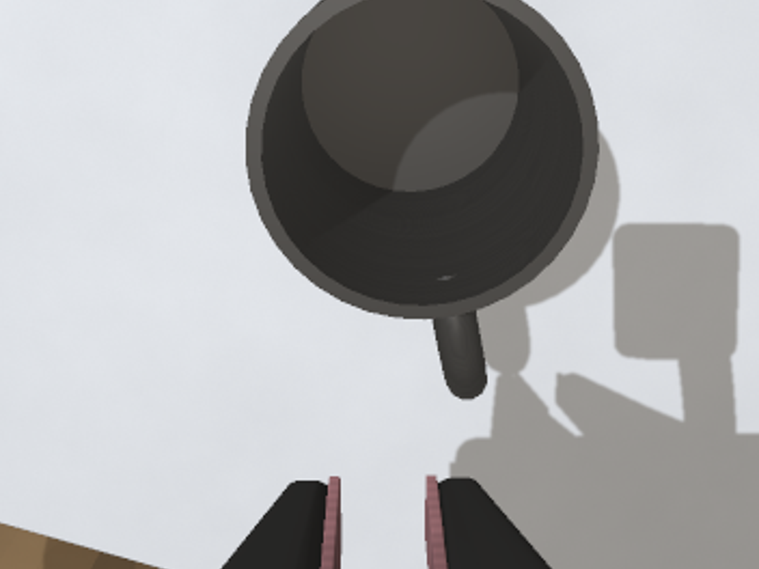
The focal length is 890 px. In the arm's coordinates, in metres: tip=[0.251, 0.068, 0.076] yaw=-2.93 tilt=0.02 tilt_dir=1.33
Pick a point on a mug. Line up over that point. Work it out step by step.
Mug: at (423, 149)
Spot straight below the gripper: (383, 315)
Error right in the image ~ 0.011 m
Error up in the image ~ 0.014 m
Image right, in the arm's axes = (cos(yaw), sin(yaw)) = (cos(-2.93), sin(-2.93)) = (-0.978, -0.210)
Image up, in the arm's axes = (-sin(yaw), cos(yaw)) = (0.210, -0.978)
Move = error right * image right + error up * image up = 0.011 * (-0.978, -0.210) + 0.014 * (0.210, -0.978) = (-0.008, -0.016) m
Goal = tip + move = (0.251, 0.068) + (-0.008, -0.016) = (0.243, 0.052) m
Length of the move = sqrt((-0.008)**2 + (-0.016)**2) = 0.018 m
Lined up before moving (within 0.02 m)? 0.018 < 0.02, so yes
